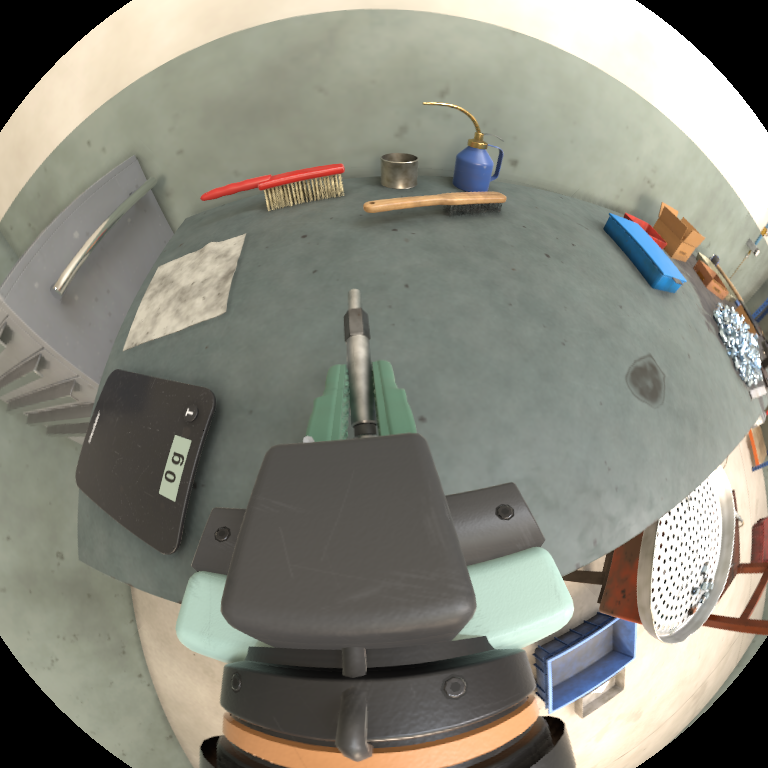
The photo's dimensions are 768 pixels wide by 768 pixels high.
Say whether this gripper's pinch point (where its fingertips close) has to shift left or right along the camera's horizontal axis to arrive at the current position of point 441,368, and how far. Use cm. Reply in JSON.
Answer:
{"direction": "right", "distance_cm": 6.9}

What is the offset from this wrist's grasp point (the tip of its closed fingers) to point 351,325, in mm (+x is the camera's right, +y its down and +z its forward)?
(-7, -32, 6)

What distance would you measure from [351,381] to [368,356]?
20mm

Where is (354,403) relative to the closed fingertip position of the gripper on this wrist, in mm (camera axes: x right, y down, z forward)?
(-2, 16, -17)

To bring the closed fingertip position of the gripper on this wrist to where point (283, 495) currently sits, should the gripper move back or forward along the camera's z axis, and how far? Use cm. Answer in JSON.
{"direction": "back", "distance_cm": 13.0}

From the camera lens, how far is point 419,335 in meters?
0.28

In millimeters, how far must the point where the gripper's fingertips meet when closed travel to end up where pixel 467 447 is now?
119

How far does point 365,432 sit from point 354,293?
0.10m

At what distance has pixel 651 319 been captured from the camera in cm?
30.5

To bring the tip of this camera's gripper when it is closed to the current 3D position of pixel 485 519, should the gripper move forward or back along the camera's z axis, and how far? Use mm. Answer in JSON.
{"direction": "back", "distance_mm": 114}

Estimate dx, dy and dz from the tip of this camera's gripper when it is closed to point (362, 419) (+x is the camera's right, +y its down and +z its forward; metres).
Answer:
(0.003, 0.024, -0.022)

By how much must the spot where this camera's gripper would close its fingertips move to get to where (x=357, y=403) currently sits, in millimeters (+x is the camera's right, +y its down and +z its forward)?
(0, 16, -18)

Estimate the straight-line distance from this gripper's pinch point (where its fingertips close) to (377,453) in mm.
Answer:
124

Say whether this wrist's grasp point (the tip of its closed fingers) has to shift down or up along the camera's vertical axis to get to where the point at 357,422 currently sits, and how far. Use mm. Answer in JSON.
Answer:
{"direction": "down", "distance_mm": 26}

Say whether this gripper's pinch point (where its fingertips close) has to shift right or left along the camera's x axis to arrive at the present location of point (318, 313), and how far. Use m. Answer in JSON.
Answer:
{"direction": "left", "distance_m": 0.058}

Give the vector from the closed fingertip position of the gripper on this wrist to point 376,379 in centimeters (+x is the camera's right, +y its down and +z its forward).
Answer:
(1.0, 0.3, -2.6)

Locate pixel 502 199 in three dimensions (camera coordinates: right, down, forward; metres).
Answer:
(0.209, -0.326, 0.382)

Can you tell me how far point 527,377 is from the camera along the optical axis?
0.839 ft

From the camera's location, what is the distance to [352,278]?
1.049 ft

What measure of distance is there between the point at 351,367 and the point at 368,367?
0.033 ft
